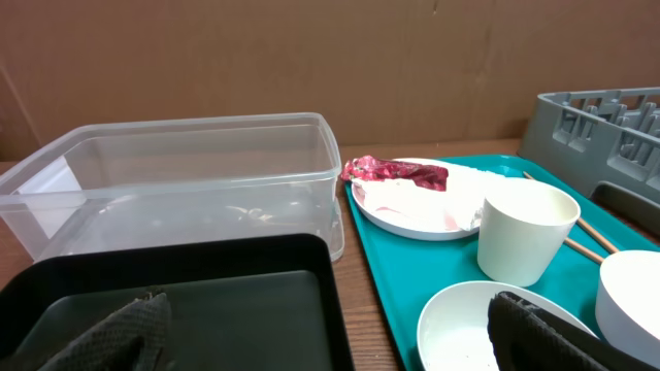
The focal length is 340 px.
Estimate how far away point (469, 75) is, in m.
0.58
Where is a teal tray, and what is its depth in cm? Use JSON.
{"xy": [416, 267], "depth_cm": 34.2}
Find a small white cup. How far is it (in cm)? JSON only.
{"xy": [512, 242], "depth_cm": 28.4}
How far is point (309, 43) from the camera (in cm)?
52.9
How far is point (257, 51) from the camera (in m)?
0.53
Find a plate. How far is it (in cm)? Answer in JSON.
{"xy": [414, 228], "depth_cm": 36.3}
